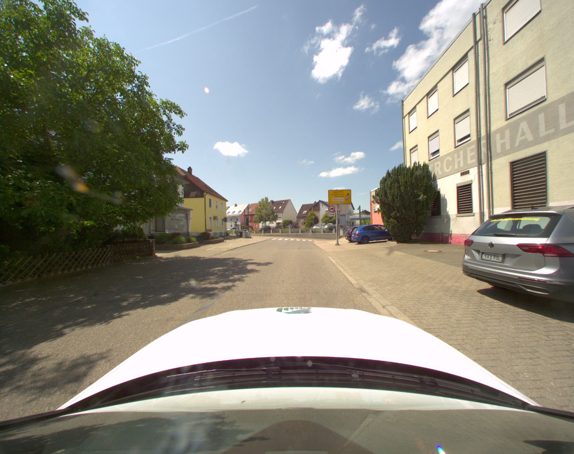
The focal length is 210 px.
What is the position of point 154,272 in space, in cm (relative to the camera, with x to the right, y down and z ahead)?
(-533, 181, 837)

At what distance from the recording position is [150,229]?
19.0 meters

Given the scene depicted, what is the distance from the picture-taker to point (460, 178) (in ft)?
39.1

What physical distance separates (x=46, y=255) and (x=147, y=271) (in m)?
2.98

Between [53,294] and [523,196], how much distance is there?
16506 millimetres

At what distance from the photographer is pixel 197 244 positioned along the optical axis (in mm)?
19158

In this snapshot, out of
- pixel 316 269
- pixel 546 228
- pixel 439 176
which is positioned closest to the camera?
pixel 546 228

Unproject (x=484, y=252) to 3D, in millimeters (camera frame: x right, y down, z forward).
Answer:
(3642, 499, 4044)

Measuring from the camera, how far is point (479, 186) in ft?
34.6

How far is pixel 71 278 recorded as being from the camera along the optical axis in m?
7.34

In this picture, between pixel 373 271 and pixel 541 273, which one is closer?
pixel 541 273

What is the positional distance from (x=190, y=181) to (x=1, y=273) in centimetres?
2790

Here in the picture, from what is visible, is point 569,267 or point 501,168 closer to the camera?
point 569,267

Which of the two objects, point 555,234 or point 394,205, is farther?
point 394,205

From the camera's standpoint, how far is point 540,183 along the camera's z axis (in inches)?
320

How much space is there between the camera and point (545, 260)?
10.3 feet

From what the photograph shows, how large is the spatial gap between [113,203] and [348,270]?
30.5 ft

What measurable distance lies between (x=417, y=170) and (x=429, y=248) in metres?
5.24

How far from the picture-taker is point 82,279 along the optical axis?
7.20 metres

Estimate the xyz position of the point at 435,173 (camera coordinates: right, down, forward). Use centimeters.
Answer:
(949, -339, 1411)

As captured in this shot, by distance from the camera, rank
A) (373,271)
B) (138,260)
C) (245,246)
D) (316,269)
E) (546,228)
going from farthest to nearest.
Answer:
1. (245,246)
2. (138,260)
3. (316,269)
4. (373,271)
5. (546,228)

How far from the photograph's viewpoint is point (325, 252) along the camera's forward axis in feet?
42.3

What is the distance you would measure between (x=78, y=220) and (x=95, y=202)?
151cm
